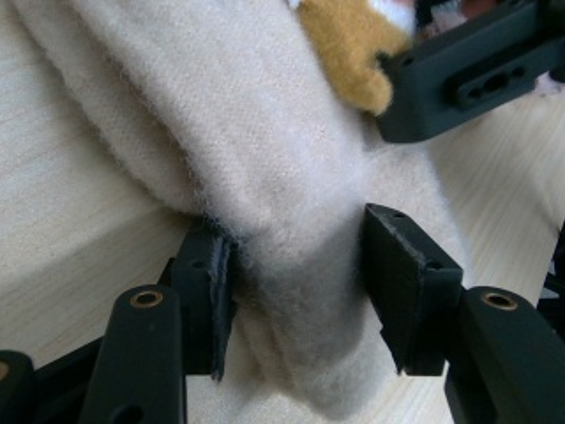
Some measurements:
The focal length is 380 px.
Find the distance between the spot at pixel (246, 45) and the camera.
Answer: Around 98 mm
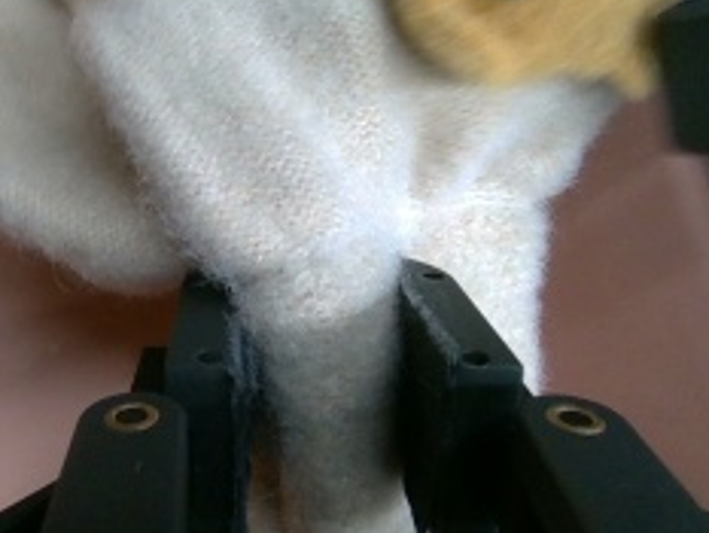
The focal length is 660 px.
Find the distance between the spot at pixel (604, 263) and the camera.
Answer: Around 172 mm
